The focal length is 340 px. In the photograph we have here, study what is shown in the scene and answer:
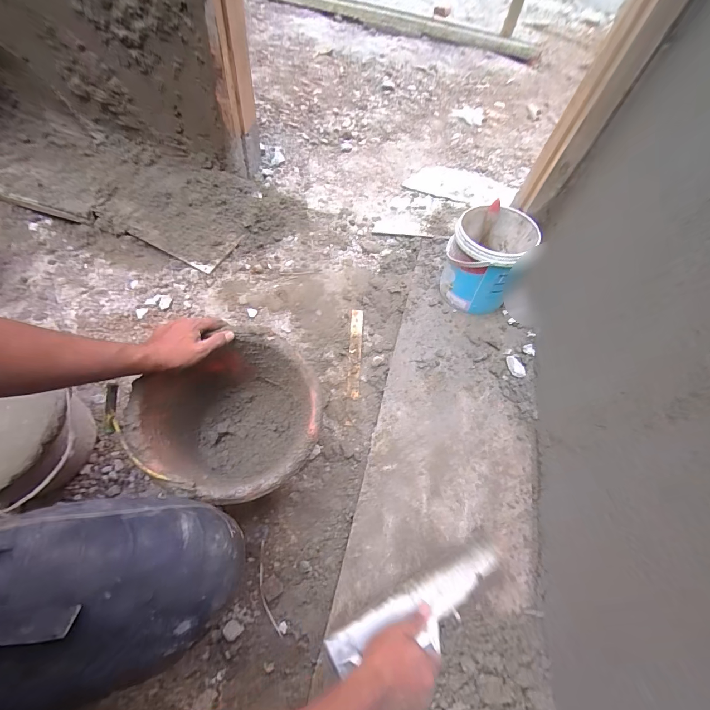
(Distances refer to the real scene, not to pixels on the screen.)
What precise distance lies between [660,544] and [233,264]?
979 mm

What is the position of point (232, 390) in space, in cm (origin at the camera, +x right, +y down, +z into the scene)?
(-25.4, 7.4, 70.6)

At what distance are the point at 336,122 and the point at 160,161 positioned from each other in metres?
0.683

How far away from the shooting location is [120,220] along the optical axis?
901 millimetres

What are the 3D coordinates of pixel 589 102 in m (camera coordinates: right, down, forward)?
(0.498, -0.536, 0.724)

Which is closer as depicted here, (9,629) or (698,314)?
(9,629)

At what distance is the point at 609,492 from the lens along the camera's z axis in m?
0.471

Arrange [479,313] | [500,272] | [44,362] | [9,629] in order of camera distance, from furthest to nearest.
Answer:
1. [479,313]
2. [500,272]
3. [44,362]
4. [9,629]

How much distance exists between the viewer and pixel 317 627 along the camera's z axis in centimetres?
54.1

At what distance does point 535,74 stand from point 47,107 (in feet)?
7.531

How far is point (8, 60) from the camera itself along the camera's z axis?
0.906m

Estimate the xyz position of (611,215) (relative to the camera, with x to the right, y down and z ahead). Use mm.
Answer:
(591, -321, 786)

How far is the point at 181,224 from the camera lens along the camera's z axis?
0.931 metres

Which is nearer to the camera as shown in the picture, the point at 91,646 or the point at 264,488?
the point at 91,646

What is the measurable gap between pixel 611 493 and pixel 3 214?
57.83 inches

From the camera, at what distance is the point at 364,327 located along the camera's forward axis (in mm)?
869

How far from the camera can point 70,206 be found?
2.923ft

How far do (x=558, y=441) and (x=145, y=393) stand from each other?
70.5 cm

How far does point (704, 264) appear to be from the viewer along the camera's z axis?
1.437 ft

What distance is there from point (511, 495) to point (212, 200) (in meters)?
1.036

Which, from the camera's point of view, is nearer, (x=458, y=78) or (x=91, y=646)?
(x=91, y=646)

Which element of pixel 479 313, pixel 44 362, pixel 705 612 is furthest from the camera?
pixel 479 313

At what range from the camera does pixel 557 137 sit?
828 millimetres
